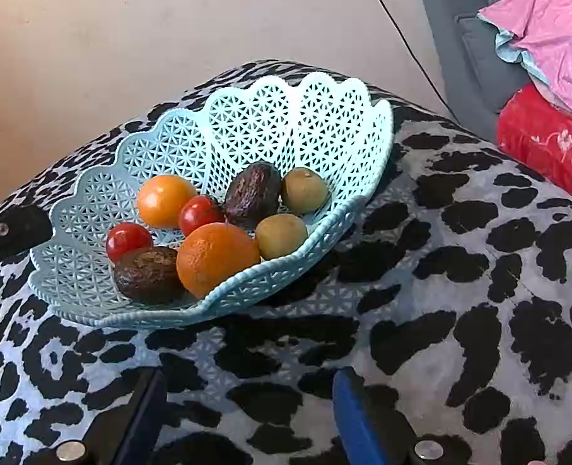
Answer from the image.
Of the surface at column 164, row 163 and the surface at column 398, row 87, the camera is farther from the surface at column 398, row 87.
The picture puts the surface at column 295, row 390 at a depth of 14.2 cm.
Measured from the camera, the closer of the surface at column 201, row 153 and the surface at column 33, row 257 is the surface at column 33, row 257.
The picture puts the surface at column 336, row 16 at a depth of 112.1 cm.
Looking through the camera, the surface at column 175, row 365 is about 16.9 cm away.
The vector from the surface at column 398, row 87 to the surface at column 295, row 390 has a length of 133.2 cm.
